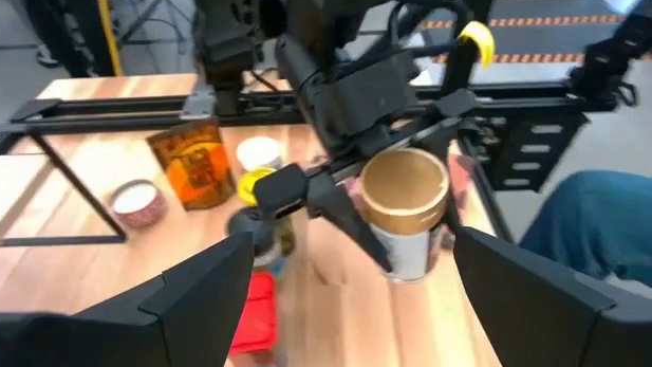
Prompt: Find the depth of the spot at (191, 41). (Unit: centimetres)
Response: 48.4 centimetres

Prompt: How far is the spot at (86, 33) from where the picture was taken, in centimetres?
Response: 172.1 centimetres

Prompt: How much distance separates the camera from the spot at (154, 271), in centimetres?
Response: 39.7 centimetres

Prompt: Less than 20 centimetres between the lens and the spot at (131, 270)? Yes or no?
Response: no

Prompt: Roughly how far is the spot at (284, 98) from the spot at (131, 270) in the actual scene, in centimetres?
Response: 34.8 centimetres

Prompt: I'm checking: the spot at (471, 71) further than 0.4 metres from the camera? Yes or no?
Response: yes

